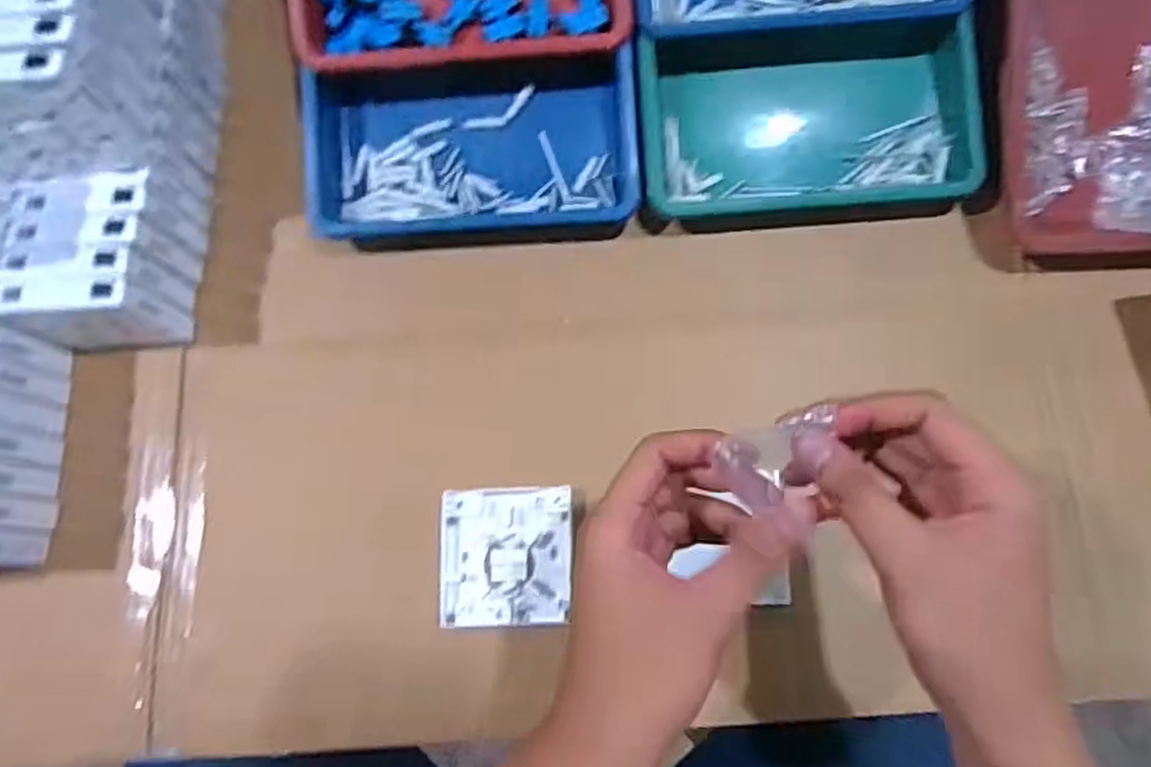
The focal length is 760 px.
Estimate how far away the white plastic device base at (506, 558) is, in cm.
50.7
